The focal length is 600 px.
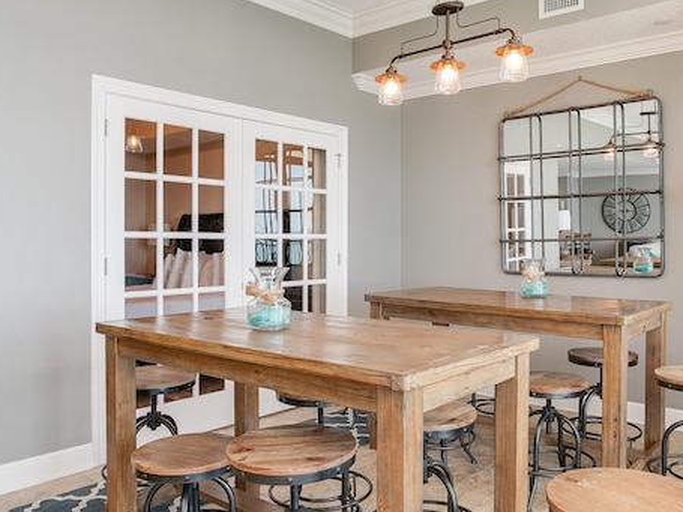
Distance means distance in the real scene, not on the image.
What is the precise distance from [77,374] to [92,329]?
0.25m

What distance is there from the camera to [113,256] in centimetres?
339

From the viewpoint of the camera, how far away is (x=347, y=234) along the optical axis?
4797 mm

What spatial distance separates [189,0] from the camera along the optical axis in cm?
373

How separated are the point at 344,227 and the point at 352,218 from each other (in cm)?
13

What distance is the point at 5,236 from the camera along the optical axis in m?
2.98

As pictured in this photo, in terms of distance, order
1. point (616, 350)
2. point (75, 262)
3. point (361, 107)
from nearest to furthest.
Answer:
point (616, 350), point (75, 262), point (361, 107)

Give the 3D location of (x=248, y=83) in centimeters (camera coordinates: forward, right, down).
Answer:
(407, -62, -116)

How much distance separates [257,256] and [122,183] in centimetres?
106

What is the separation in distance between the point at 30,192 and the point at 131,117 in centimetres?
72

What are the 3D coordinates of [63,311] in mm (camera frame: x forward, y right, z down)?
(3188, -1453, 291)

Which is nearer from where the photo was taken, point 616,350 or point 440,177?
point 616,350

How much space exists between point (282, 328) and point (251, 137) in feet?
7.09

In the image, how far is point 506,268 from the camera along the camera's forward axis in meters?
4.58

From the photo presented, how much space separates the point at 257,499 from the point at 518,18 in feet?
10.5

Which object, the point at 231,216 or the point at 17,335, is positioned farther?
the point at 231,216

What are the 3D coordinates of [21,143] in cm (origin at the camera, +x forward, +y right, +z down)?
(303, -159, -56)

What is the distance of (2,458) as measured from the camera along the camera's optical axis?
2.97m

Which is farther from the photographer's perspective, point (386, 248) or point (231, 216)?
point (386, 248)

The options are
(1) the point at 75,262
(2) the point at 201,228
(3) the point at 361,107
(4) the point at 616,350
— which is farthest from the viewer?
(3) the point at 361,107

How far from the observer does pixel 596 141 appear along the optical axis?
13.6ft

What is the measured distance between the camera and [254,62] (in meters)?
4.10

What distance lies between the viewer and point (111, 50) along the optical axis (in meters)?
3.37
